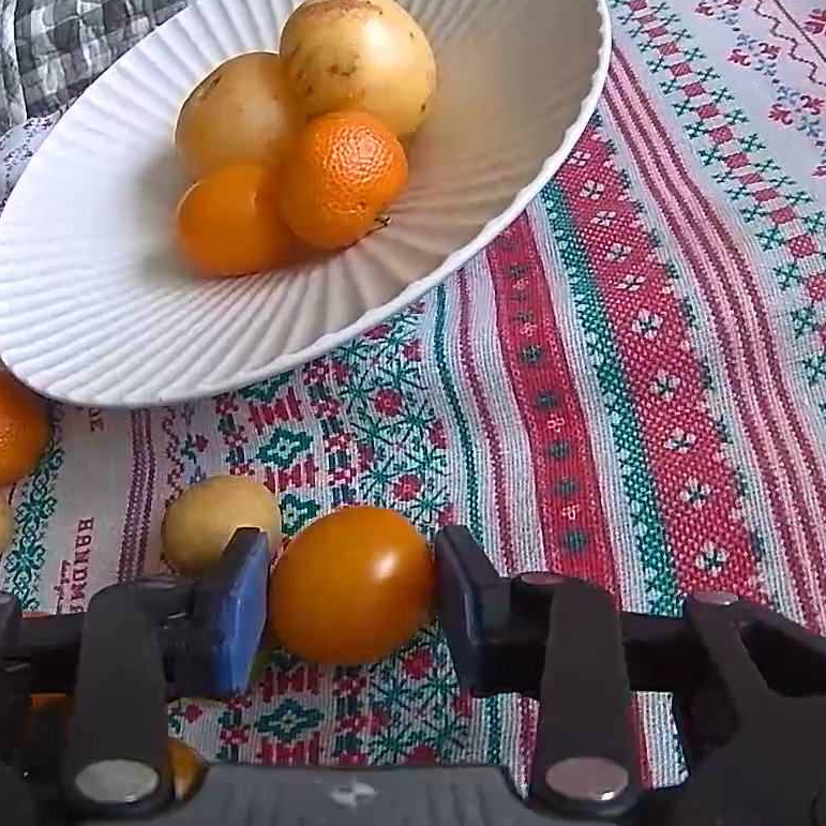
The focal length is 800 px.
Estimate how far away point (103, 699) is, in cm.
6.9
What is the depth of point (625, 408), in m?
0.17
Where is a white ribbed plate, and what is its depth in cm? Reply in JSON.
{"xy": [98, 314], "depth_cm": 23.3}
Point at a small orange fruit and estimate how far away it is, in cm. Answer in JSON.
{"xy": [342, 168], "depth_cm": 20.1}
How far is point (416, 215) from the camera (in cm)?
20.7
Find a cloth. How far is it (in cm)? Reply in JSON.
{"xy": [824, 338], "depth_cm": 15.5}
